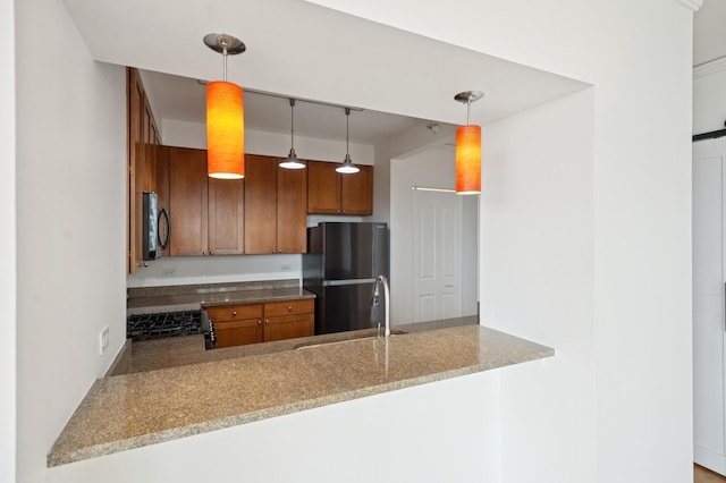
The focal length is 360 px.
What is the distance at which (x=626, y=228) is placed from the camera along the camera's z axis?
1.49m

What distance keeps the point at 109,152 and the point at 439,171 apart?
12.1 ft

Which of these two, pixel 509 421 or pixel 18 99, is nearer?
pixel 18 99

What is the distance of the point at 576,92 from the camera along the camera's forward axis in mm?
1446

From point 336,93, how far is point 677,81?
156 cm

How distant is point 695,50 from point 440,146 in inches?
80.2

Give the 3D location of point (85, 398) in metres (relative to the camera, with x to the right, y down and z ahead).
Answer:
(-0.83, 0.47, 1.08)

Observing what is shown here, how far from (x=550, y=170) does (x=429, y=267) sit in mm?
2930

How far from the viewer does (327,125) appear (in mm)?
3748

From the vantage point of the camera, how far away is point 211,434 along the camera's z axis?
123 centimetres

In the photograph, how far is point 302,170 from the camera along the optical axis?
404cm

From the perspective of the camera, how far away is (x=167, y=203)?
344 centimetres

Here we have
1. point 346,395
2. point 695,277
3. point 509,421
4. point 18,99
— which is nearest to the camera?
point 18,99

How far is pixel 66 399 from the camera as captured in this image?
0.95 meters

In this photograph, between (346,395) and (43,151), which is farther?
(346,395)

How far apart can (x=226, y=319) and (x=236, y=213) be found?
108 cm

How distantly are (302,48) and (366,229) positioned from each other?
9.12ft

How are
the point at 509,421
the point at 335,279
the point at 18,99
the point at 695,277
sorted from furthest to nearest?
the point at 335,279, the point at 695,277, the point at 509,421, the point at 18,99

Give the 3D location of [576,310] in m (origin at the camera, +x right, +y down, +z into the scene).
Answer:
(0.87, 0.28, 1.46)

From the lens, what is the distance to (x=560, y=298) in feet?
4.98

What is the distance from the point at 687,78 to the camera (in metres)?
1.68

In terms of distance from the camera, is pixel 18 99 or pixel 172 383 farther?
pixel 172 383

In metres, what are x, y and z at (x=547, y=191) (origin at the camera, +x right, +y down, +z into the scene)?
(0.80, -0.22, 1.58)
